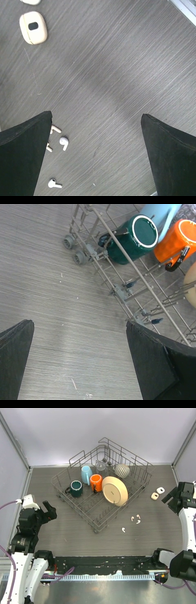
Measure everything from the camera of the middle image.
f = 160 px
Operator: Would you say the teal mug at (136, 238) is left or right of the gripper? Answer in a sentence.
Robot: In the photo, the teal mug at (136, 238) is found to the right of the gripper.
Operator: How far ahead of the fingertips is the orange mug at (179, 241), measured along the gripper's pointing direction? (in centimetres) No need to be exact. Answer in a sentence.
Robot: Along the tool axis, the orange mug at (179, 241) sits beyond the tool tip by 26 cm.
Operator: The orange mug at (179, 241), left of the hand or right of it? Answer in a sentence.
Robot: In this image, the orange mug at (179, 241) sits on the gripper's right.
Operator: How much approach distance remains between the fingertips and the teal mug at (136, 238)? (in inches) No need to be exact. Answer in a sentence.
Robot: The teal mug at (136, 238) lies ahead of the gripper tips, along the gripper axis, by 9 in.
